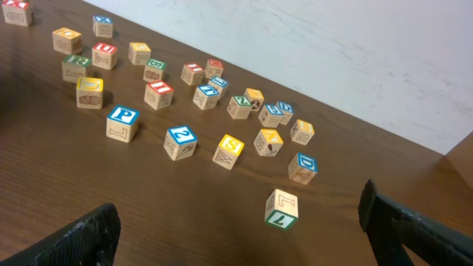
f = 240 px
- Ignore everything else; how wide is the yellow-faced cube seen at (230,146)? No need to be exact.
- 3 centimetres
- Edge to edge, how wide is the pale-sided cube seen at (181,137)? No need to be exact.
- 4 centimetres
